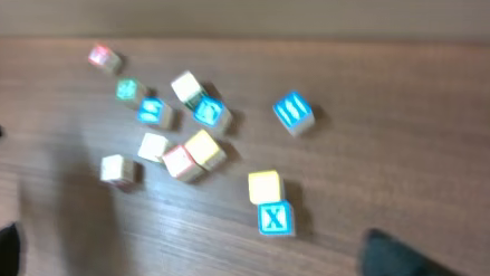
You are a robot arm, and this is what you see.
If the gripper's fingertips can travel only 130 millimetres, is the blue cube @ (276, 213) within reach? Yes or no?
No.
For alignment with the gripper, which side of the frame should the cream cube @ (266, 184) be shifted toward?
Left.
